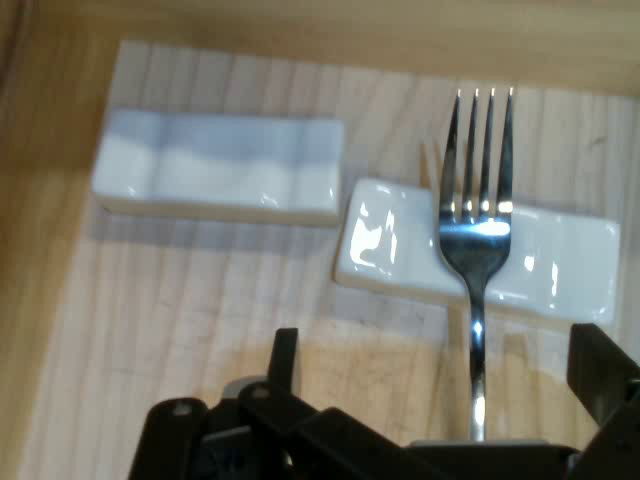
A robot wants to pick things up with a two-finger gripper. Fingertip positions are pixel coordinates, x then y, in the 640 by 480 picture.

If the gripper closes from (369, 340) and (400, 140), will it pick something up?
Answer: Yes

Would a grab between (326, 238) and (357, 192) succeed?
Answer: No

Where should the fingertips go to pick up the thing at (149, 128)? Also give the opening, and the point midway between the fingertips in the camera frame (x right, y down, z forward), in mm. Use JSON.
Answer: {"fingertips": [[304, 277], [379, 155]], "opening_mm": 62, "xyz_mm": [9, -10, 258]}

